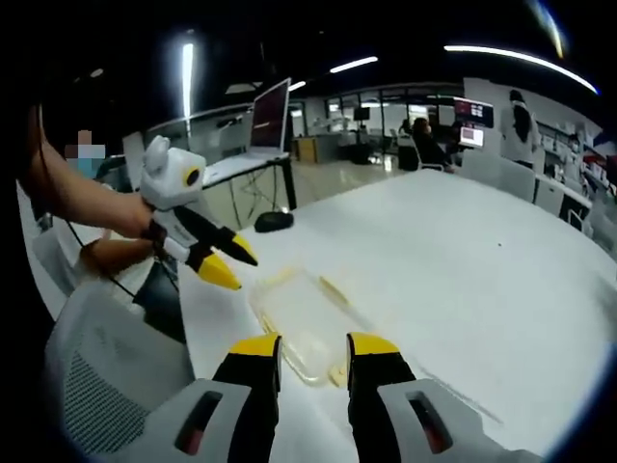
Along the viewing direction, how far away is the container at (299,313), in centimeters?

26.5 cm.

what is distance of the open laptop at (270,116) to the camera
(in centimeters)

57.3 cm.

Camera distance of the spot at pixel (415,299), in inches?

10.1 in.

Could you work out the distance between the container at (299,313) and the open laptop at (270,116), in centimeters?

60.0 cm.

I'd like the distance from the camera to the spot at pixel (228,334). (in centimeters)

23.8 cm.

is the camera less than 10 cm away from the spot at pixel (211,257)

No.

